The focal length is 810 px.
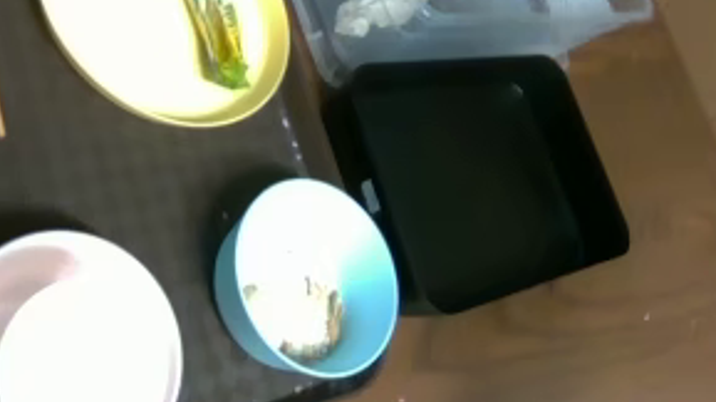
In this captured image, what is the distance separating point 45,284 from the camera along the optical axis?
0.384 m

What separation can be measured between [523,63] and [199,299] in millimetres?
397

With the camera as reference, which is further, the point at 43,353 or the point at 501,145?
the point at 501,145

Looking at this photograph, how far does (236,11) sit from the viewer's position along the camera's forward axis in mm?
558

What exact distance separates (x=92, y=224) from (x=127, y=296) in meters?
0.064

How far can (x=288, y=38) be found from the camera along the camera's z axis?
1.846ft

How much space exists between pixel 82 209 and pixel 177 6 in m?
0.165

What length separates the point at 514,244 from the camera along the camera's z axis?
68.3cm

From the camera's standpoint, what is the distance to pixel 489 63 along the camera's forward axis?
69.6cm

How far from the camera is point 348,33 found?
1.956 ft

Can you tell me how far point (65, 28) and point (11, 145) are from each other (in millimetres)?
86

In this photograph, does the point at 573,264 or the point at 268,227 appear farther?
the point at 573,264

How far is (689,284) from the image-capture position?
851 mm

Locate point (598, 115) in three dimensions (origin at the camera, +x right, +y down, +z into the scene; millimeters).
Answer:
(235, -86, 843)

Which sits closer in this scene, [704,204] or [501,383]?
[501,383]

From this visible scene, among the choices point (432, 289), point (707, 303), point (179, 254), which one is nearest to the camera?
point (179, 254)

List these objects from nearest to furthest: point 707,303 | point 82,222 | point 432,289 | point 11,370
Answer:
point 11,370 → point 82,222 → point 432,289 → point 707,303

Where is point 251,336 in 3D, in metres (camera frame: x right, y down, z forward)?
(-0.062, 0.077, 0.461)

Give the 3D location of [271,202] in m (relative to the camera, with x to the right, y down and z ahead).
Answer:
(-0.055, 0.001, 0.494)

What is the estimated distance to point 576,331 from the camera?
705 mm

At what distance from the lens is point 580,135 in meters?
0.745

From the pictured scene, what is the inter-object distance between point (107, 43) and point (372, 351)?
250 mm

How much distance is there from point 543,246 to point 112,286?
0.415m
